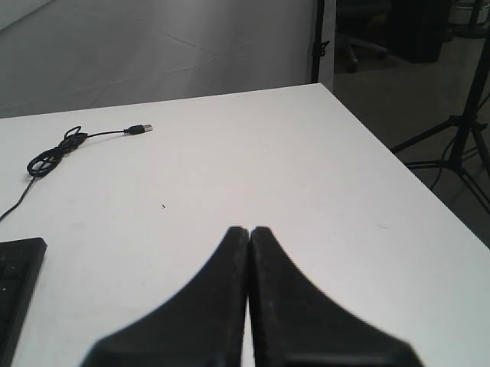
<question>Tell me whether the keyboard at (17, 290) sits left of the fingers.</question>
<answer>yes</answer>
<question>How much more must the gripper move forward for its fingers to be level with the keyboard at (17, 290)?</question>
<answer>14.7cm</answer>
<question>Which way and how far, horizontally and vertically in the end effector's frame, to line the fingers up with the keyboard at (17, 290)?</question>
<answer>left: 17.7cm, down: 12.1cm</answer>
